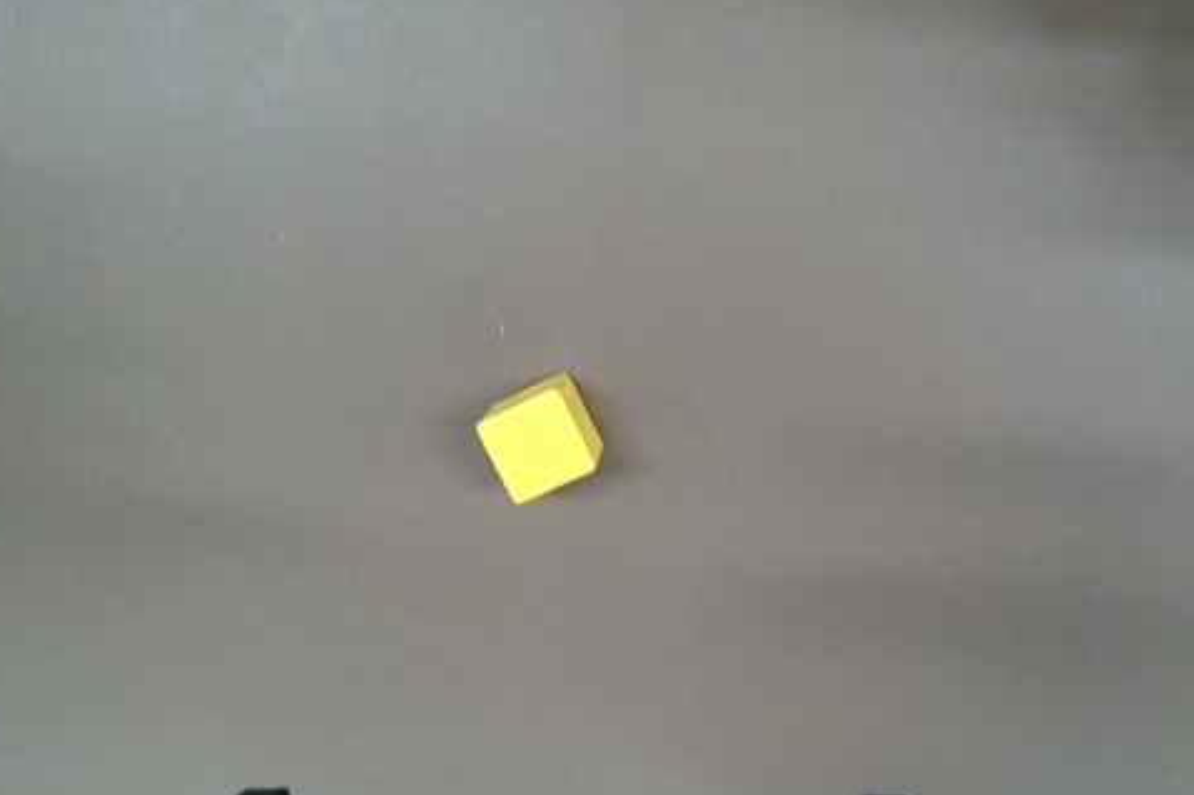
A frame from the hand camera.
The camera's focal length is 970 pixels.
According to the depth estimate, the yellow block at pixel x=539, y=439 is 50.9 cm from the camera.
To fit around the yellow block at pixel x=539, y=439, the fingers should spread 5.6 cm.
